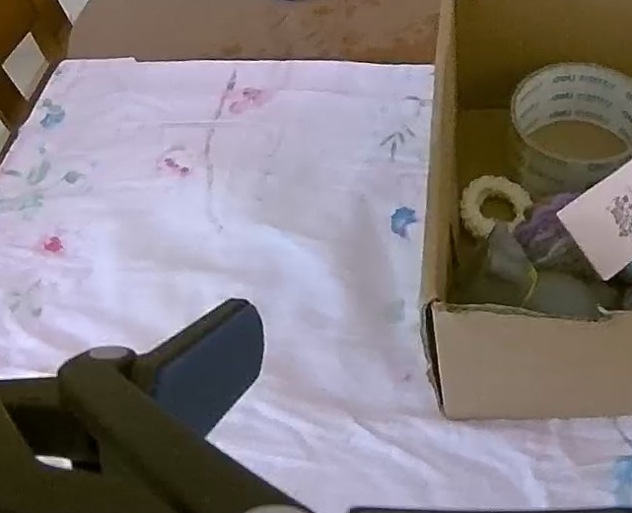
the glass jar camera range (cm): Not in the image.
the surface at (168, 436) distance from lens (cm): 8
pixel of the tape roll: (580, 123)
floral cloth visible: Yes.
